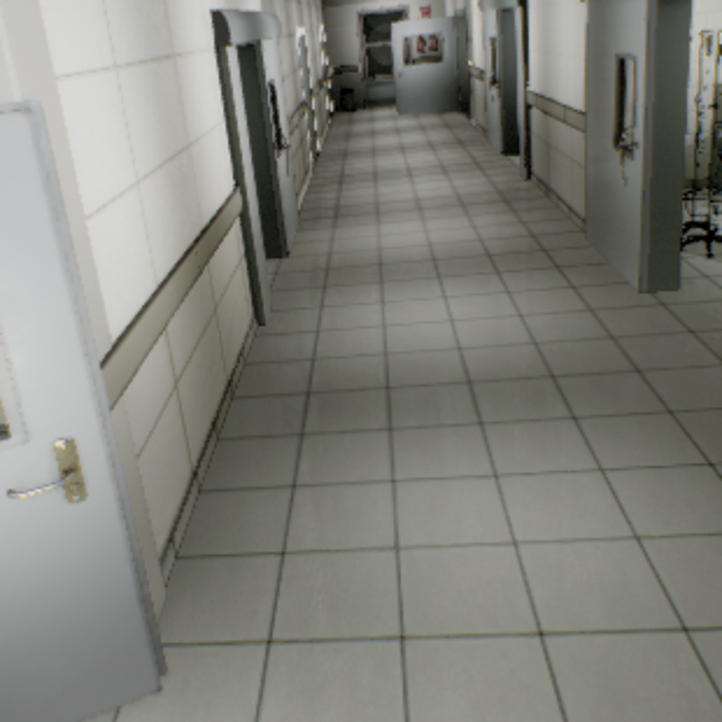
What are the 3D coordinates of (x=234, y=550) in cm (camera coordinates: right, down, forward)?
(-58, 83, 343)

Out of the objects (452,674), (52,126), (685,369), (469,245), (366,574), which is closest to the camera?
(52,126)

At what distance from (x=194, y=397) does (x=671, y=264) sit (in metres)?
3.74

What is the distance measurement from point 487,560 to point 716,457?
4.41 ft

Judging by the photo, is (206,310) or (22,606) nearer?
(22,606)

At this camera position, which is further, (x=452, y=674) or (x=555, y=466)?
(x=555, y=466)

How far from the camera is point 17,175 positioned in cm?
191

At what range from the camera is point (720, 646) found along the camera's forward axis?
281cm

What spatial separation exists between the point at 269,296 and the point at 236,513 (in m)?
2.71

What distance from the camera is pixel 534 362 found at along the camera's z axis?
192 inches

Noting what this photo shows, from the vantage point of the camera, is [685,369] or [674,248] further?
[674,248]

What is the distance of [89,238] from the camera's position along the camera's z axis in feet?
8.30

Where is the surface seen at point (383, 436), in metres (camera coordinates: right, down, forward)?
(0.11, 0.39, 4.21)

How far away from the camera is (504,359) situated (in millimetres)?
4951

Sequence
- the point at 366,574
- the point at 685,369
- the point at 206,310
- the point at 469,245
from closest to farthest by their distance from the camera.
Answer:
the point at 366,574 < the point at 206,310 < the point at 685,369 < the point at 469,245

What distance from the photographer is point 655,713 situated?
259 centimetres

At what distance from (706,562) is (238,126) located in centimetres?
391

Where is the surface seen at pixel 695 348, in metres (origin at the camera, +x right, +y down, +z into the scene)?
(2.07, -0.11, 4.88)

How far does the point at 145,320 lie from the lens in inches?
120

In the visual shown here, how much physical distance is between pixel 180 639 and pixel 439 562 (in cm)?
109

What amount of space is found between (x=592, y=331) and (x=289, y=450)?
7.69 feet

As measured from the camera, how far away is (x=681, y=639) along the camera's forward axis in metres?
2.84

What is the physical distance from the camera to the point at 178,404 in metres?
3.62
